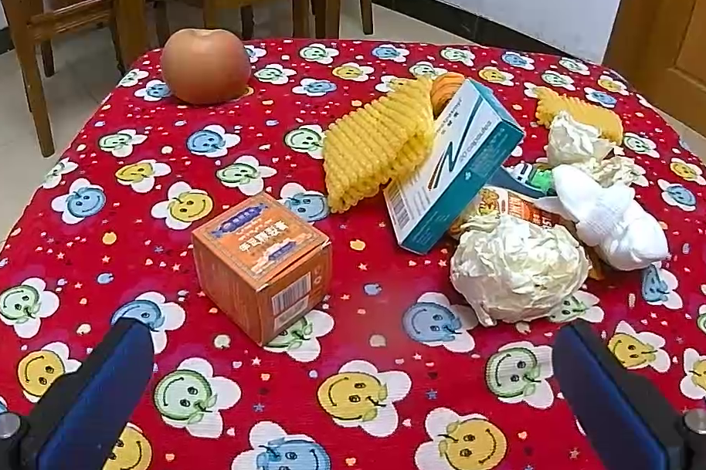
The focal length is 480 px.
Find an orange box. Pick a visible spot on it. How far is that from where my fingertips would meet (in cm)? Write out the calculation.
Where the fingertips would meet: pixel (355, 310), depth ~ 13.1 cm
Orange box: pixel (260, 266), depth ~ 19.2 cm
Ahead = object depth - fingertip depth = 19.2 - 13.1 = 6.1 cm
Right of the fingertips ~ -3.9 cm
Down from the fingertips ~ -0.2 cm
Distance = sqrt(ahead**2 + right**2 + down**2) = sqrt(6.1**2 + (-3.9)**2 + (-0.2)**2) = 7.2 cm
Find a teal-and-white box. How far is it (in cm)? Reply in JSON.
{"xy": [456, 166], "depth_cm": 23.5}
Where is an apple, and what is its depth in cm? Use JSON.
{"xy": [206, 65], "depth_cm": 35.9}
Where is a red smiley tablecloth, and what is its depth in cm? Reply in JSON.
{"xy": [363, 448], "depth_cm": 17.2}
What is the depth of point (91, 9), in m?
1.07
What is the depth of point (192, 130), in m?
0.34
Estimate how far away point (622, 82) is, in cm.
48.3
